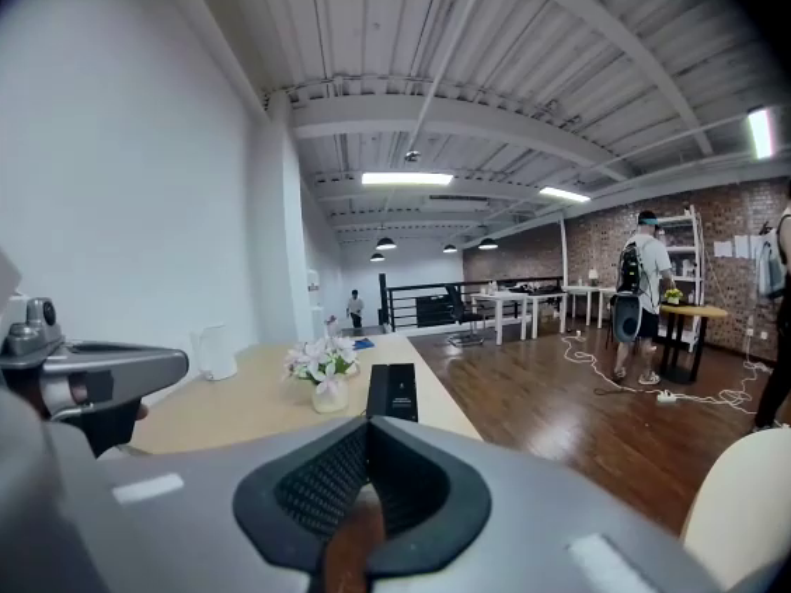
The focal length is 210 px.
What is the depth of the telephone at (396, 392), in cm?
50.9
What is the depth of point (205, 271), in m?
0.90
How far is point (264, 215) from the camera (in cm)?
143.5
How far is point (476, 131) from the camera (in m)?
1.65
